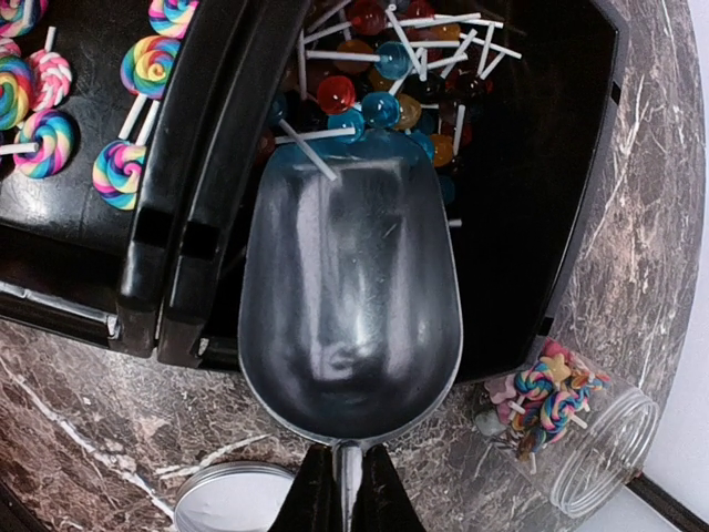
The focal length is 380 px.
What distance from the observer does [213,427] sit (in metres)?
0.179

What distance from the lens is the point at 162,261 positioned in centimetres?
6.7

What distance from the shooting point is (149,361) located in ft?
0.522

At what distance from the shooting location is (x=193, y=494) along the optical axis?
0.606 feet

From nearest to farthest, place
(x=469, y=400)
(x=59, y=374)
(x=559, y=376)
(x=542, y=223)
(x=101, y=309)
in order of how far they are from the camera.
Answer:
(x=101, y=309) → (x=542, y=223) → (x=59, y=374) → (x=559, y=376) → (x=469, y=400)

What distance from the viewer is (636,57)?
0.699 ft

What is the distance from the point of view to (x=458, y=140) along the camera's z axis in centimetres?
15.7

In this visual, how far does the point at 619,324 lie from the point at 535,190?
0.254 m

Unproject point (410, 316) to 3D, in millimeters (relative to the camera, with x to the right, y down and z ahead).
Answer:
(18, 14, 104)

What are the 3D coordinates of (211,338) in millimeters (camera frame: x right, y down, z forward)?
(-41, 22, 110)

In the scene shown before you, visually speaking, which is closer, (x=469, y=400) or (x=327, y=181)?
(x=327, y=181)

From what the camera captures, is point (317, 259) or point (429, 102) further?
point (429, 102)

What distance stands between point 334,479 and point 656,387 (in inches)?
21.05

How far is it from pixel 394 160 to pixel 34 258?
0.133 metres

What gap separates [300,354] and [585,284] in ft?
0.796

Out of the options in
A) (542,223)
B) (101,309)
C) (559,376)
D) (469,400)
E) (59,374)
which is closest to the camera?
(101,309)

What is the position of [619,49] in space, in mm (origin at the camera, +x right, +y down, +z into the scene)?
(100, -79, 97)

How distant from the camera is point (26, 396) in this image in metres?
0.140

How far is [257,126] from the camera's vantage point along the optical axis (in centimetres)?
6.7

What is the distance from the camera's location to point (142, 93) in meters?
0.112

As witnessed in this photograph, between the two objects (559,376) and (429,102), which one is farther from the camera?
(559,376)

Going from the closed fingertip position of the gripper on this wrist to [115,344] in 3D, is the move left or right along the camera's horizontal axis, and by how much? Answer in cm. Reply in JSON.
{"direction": "left", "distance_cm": 7.3}

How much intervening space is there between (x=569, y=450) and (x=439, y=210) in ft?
0.510

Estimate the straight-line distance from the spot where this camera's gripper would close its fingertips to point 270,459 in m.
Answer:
0.126

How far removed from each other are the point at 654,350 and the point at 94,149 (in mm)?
529

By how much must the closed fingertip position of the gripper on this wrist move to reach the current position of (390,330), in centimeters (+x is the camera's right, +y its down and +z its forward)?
(1.2, -3.4, 1.1)

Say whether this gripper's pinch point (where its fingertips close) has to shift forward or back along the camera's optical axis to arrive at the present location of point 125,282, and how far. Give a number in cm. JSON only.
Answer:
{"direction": "back", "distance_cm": 2.8}
